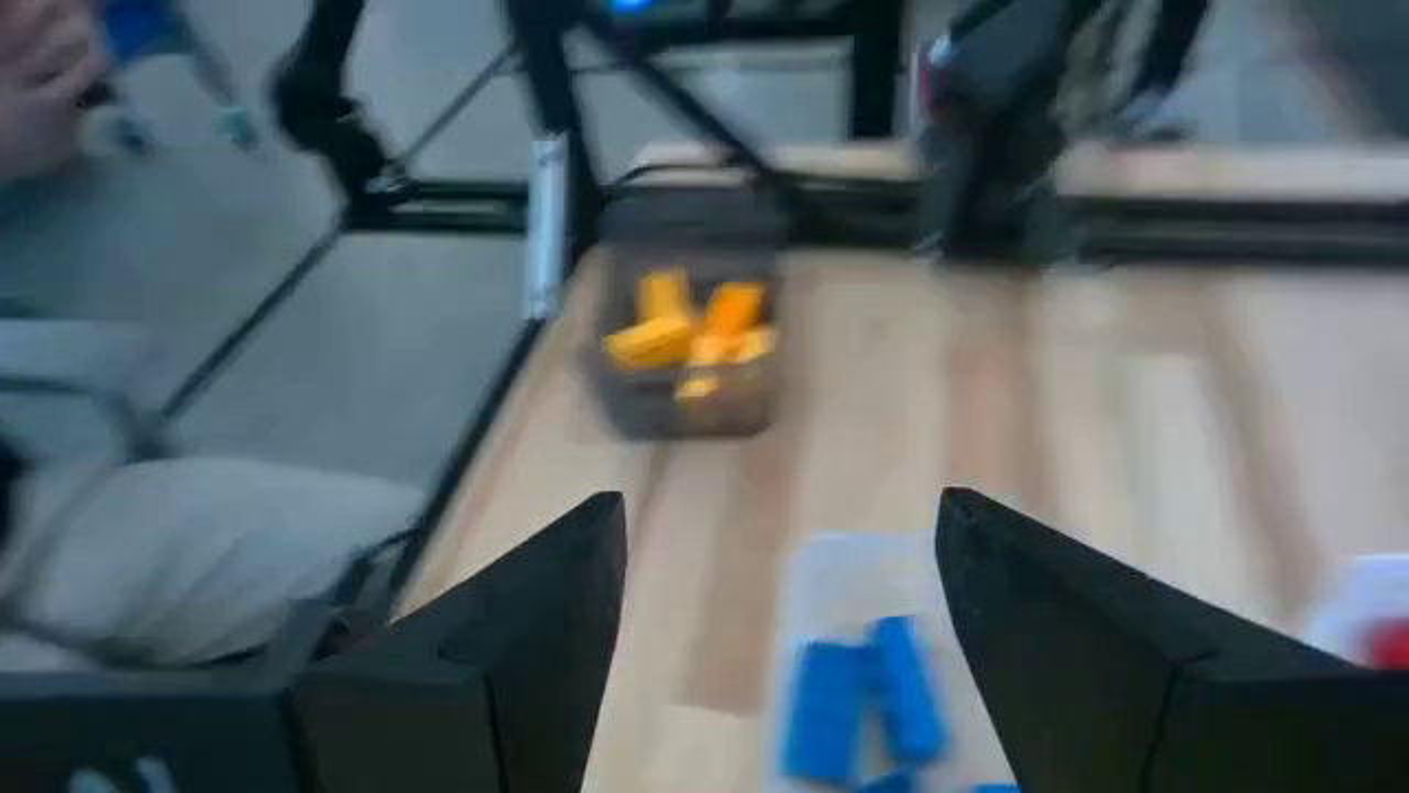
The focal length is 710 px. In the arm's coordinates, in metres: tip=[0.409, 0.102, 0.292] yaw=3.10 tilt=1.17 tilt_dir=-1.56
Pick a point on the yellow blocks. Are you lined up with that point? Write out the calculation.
Yellow blocks: at (687, 324)
Going straight down, the gripper lands: below the picture
Gap right in the picture ~ -0.057 m
Gap up in the picture ~ 0.349 m
Picture right, in the arm's axes = (cos(yaw), sin(yaw)) = (cos(3.10), sin(3.10)) = (-0.999, 0.042)
Picture up, in the arm's axes = (-sin(yaw), cos(yaw)) = (-0.042, -0.999)
Move = gap right * picture right + gap up * picture up = -0.057 * (-0.999, 0.042) + 0.349 * (-0.042, -0.999) = (0.042, -0.351) m
Goal = tip + move = (0.409, 0.102) + (0.042, -0.351) = (0.451, -0.249) m
Length of the move = sqrt(0.042**2 + (-0.351)**2) = 0.354 m
Lined up (within 0.02 m)? 0.354 >= 0.02, so no
